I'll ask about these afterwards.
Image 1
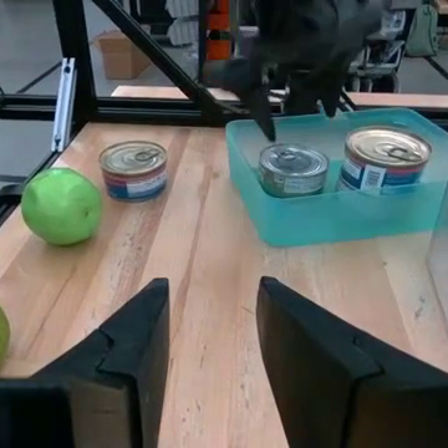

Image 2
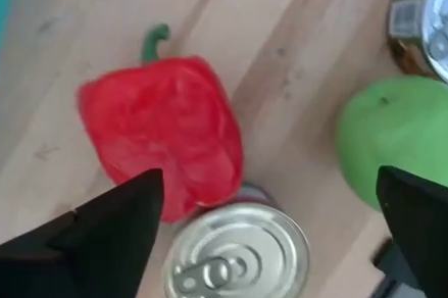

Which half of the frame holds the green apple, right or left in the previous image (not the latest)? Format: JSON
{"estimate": "left"}

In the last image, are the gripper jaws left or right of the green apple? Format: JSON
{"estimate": "left"}

